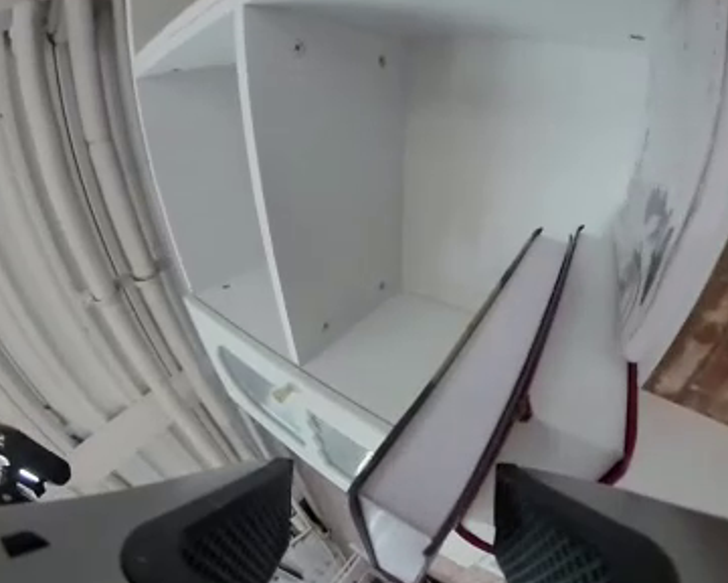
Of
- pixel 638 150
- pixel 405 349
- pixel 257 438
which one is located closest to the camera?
pixel 638 150

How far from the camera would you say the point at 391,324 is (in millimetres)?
455

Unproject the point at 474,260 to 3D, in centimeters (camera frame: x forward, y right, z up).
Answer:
(42.2, 15.8, 4.7)

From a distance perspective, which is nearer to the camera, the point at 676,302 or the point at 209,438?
the point at 676,302

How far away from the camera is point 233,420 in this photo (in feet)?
5.203

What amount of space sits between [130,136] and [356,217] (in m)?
1.020

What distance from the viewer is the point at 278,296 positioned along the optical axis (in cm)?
33.9

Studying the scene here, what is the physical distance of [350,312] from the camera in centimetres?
44.2

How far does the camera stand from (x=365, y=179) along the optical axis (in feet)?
1.238

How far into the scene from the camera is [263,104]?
24.4cm

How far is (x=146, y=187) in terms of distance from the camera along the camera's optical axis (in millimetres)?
969

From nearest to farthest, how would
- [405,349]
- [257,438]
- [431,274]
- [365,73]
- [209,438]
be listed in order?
[365,73]
[405,349]
[431,274]
[209,438]
[257,438]

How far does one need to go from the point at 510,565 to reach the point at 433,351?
13.46 inches

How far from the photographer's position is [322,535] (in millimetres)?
3177

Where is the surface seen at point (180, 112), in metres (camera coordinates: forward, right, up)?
(0.439, -0.304, 0.297)

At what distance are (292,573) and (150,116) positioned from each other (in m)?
4.509

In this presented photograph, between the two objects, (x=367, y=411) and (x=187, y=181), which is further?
(x=187, y=181)

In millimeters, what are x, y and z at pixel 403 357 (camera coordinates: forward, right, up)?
(395, 52, -87)

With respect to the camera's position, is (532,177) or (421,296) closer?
(532,177)

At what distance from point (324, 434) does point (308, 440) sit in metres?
0.057

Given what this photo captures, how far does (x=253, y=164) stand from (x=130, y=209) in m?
0.967

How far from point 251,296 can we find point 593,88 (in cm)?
58.2

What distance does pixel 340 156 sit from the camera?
0.334 metres
